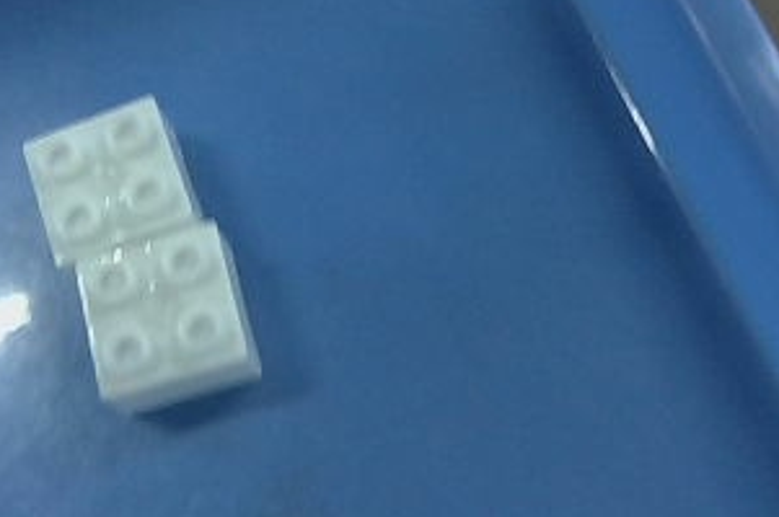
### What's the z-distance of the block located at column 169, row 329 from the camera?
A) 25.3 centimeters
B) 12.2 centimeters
A

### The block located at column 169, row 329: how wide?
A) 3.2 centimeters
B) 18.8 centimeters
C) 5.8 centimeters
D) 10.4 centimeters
A

